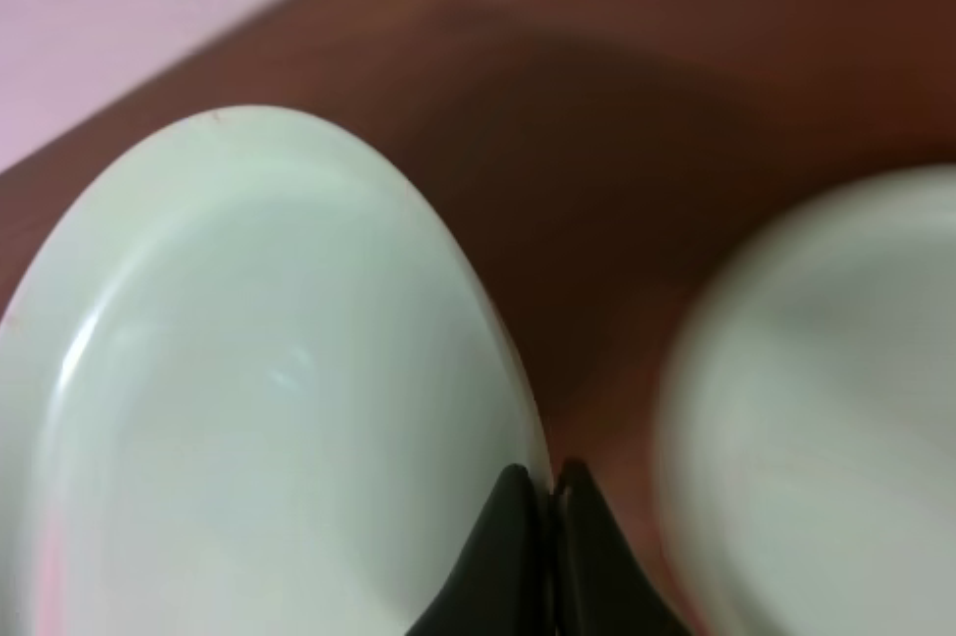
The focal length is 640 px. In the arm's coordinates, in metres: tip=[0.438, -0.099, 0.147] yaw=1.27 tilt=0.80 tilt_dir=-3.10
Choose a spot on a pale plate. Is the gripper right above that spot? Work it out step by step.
Pale plate: pixel (911, 456)
Where the gripper would land: (669, 500)
Offset right in the picture ≈ 0.082 m
Offset up in the picture ≈ 0.014 m
Picture right, in the arm's axes = (cos(yaw), sin(yaw)) = (cos(1.27), sin(1.27)) = (0.296, 0.955)
Picture up, in the arm's axes = (-sin(yaw), cos(yaw)) = (-0.955, 0.296)
Move = offset right * picture right + offset up * picture up = 0.082 * (0.296, 0.955) + 0.014 * (-0.955, 0.296) = (0.011, 0.082) m
Goal = tip + move = (0.438, -0.099) + (0.011, 0.082) = (0.449, -0.017) m
Length of the move = sqrt(0.011^2 + 0.082^2) = 0.083 m
Lined up (within 0.02 m)? 0.083 >= 0.02, so no
